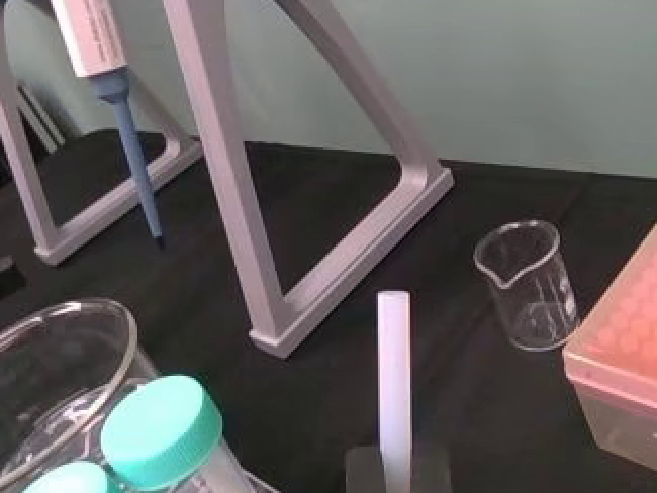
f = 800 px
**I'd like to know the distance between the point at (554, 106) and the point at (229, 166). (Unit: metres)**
0.499 m

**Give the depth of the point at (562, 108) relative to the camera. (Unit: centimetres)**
78.9 cm

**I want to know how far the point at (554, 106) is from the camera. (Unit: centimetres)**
79.4 cm

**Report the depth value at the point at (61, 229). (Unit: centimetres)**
65.1 cm

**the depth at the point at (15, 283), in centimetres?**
42.8 cm

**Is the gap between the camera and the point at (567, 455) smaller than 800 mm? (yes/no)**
Yes

